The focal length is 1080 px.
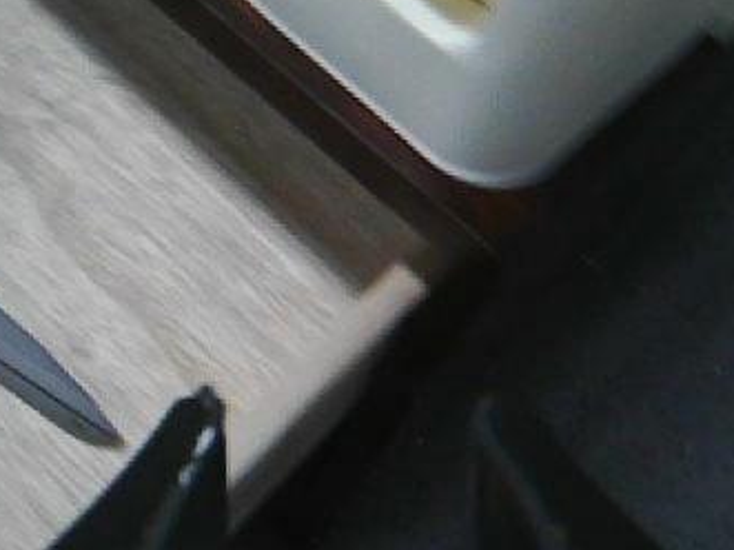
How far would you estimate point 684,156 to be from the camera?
499mm

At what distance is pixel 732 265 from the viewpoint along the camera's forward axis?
18.71 inches

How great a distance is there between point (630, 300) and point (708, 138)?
0.10 m

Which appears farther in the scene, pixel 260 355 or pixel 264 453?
pixel 260 355

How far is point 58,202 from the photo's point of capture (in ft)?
0.90

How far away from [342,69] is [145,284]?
0.09 metres

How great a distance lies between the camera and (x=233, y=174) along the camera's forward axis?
285 mm

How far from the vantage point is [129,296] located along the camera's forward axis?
0.867ft

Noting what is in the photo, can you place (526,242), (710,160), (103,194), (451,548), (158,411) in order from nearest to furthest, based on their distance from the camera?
(526,242)
(158,411)
(103,194)
(451,548)
(710,160)

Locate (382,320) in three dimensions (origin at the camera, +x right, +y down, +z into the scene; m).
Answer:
(0.003, 0.009, 0.224)

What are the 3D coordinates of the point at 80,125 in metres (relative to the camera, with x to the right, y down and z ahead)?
(-0.076, -0.040, 0.285)

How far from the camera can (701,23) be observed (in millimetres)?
202

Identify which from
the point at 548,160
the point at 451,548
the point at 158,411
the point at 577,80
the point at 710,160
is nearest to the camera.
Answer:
the point at 577,80

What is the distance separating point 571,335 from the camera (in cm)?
43.9

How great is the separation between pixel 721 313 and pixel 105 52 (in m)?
0.29

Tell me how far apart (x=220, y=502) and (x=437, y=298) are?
4.96 inches

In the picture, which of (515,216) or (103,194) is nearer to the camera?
(515,216)

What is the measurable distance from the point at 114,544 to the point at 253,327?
0.18m

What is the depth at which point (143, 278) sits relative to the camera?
26.7 centimetres

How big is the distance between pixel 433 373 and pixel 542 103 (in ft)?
0.26

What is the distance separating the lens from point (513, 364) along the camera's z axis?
1.399 feet

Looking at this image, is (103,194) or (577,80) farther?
(103,194)

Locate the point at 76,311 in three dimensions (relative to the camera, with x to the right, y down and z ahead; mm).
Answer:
(-69, 9, 261)
